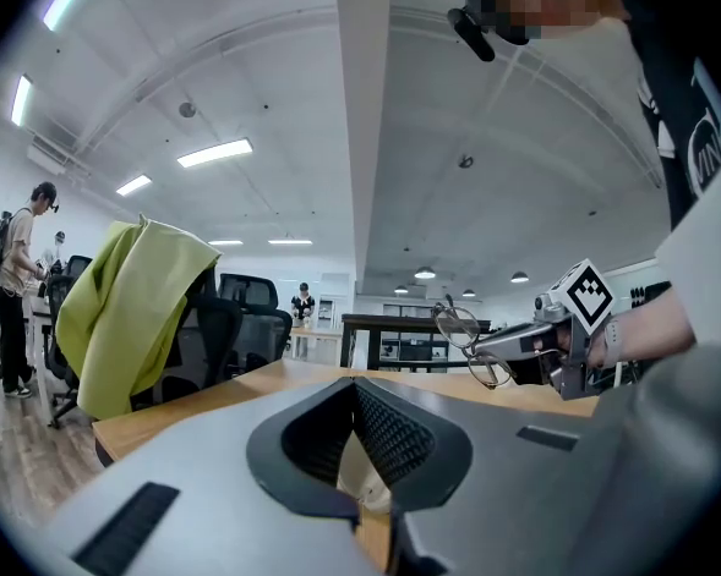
* **foreground pick, the surface at [408, 311] vs the surface at [458, 199]:** the surface at [458, 199]
* **depth at the surface at [205, 201]:** 3.5 m
* **the surface at [294, 206] camera distance:** 4.1 m
* **farther from camera (the surface at [294, 186] vs the surface at [318, 232]):** the surface at [318, 232]
* **the surface at [247, 263] distance to camera:** 5.2 m
* **real distance the surface at [458, 199] to the surface at [408, 311]:** 4.3 m
